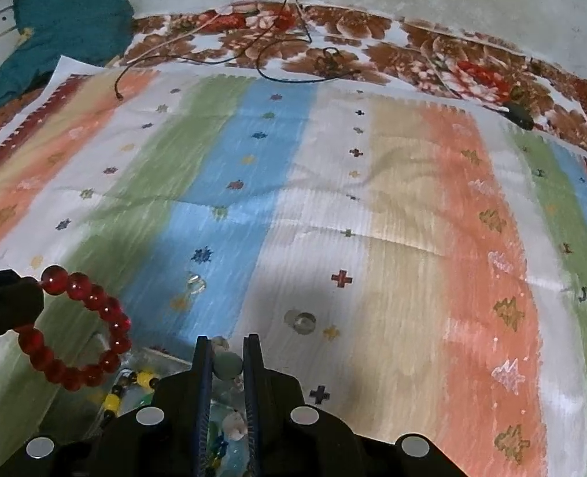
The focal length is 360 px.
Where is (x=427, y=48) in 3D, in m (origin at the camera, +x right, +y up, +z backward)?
(0.341, 0.459, -0.735)

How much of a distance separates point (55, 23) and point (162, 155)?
2.327ft

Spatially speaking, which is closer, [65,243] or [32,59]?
[65,243]

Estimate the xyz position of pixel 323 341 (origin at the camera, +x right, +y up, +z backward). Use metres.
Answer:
(0.027, -0.087, -0.295)

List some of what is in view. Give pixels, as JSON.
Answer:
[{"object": "red bead bracelet", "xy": [82, 328]}]

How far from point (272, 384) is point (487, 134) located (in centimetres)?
63.9

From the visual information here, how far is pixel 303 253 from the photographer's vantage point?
357mm

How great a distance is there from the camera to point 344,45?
0.754 metres

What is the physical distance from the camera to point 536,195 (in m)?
0.460

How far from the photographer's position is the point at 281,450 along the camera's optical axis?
0.068 metres

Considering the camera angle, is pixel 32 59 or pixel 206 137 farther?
pixel 32 59

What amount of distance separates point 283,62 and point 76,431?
74.9 centimetres

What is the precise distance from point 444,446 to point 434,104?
587 millimetres

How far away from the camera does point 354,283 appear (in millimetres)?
336

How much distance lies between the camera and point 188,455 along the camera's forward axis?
0.064 meters

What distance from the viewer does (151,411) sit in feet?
0.232

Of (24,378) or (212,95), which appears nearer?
(24,378)

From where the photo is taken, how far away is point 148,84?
63.8cm
